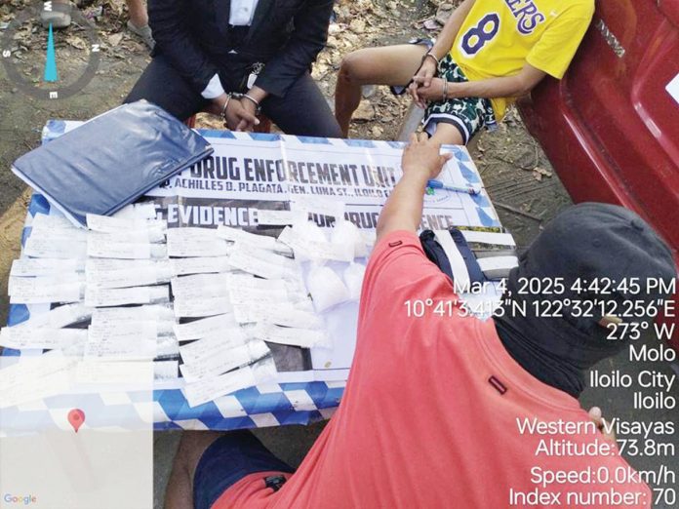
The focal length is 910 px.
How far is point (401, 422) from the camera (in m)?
1.583
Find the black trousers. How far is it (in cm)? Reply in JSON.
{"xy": [277, 109], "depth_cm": 259.4}
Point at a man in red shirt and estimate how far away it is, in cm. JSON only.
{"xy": [455, 384], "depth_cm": 155.2}
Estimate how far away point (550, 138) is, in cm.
260.2
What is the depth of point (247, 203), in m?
2.089
